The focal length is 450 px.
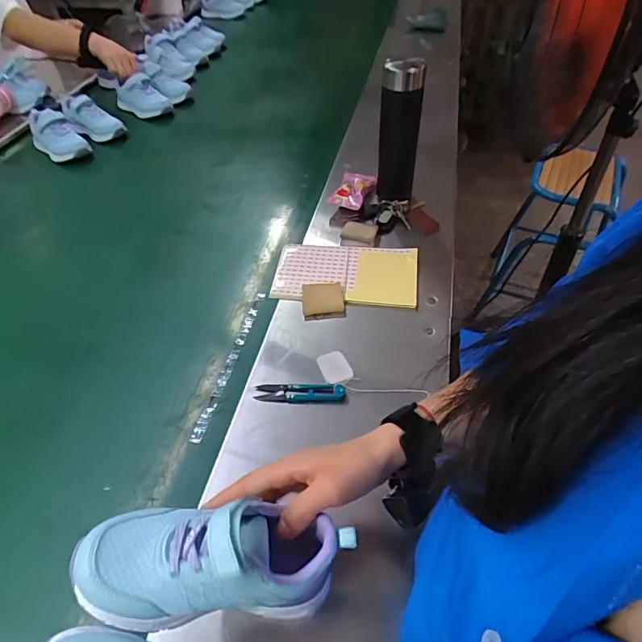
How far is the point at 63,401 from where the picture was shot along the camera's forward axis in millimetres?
605

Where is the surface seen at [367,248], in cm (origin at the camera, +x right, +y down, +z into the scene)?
(7.4, -11.6, 71.3)

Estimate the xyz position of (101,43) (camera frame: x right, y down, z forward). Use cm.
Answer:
(-55.6, -70.3, 113.8)

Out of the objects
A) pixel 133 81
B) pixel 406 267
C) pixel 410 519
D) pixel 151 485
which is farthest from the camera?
pixel 133 81

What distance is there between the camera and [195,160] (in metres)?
0.97

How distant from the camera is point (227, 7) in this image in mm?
1920

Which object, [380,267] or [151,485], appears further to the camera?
[380,267]

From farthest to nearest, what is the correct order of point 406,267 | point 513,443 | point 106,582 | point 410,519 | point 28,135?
point 28,135 → point 406,267 → point 410,519 → point 106,582 → point 513,443

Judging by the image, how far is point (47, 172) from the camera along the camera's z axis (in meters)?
1.01

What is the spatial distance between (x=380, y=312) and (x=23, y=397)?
49.9 cm

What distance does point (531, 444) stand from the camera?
0.634ft

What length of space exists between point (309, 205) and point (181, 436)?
21.57 inches

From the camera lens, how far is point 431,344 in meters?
0.58

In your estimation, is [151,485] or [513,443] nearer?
[513,443]

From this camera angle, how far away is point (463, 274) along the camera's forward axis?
165.3cm

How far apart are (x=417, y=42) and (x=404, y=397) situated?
4.834 ft

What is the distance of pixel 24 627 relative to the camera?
1.354 ft

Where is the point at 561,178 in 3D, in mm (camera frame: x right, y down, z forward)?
(628, -371, 1172)

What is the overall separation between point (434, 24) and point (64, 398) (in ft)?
5.28

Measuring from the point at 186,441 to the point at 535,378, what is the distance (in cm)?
43.2

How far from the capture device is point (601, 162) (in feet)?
2.95

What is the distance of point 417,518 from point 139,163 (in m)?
0.93

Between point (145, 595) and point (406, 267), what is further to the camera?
point (406, 267)
